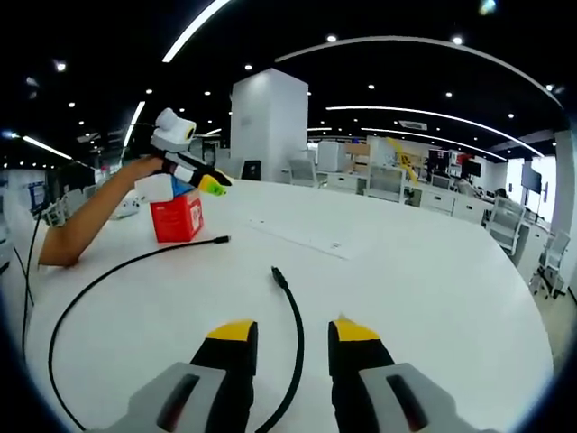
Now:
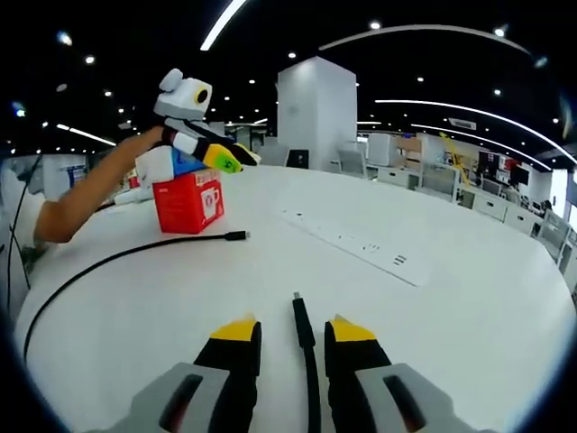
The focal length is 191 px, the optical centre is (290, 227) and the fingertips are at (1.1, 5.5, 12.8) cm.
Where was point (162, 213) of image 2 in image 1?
[159, 226]
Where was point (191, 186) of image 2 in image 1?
[184, 204]
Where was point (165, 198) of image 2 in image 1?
[161, 214]
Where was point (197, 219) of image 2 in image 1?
[188, 230]
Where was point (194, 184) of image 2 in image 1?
[186, 203]
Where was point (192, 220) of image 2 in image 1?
[184, 231]
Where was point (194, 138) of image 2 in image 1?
[190, 170]
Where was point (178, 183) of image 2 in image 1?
[174, 203]
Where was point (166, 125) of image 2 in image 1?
[166, 159]
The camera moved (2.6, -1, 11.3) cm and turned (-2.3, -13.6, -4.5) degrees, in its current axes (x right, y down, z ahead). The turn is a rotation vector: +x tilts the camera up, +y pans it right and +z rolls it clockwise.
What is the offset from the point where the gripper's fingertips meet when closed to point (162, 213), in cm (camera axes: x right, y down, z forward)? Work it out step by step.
In image 1: (159, 226)
Lens distortion: too large to triangulate
Depth by eye ≈ 26.0 cm
Right of the camera ≈ -20.8 cm
Down from the camera ≈ -2.3 cm
Offset = (right, down, depth) − fingertips = (-20.8, -2.3, 26.0) − (1.1, 5.5, 12.8) = (-21.9, -7.8, 13.2) cm
Between the fingers? no
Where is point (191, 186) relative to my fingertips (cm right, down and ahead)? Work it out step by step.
In image 1: (184, 204)
Lens distortion: too large to triangulate
Depth by eye ≈ 24.5 cm
Right of the camera ≈ -14.3 cm
Down from the camera ≈ -6.0 cm
Offset = (right, down, depth) − fingertips = (-14.3, -6.0, 24.5) − (1.1, 5.5, 12.8) = (-15.4, -11.5, 11.7) cm
Between the fingers? no
